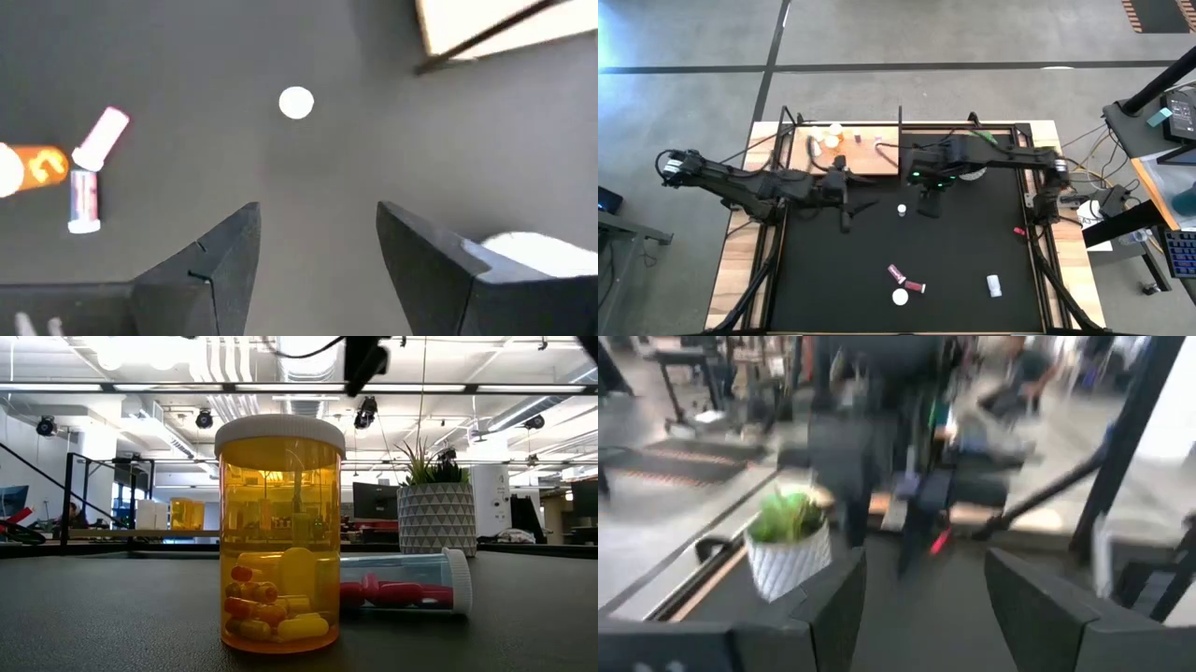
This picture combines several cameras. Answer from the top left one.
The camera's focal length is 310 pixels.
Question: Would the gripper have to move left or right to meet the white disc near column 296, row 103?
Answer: left

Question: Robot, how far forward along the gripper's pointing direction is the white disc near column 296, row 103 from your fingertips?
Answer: 0.231 m

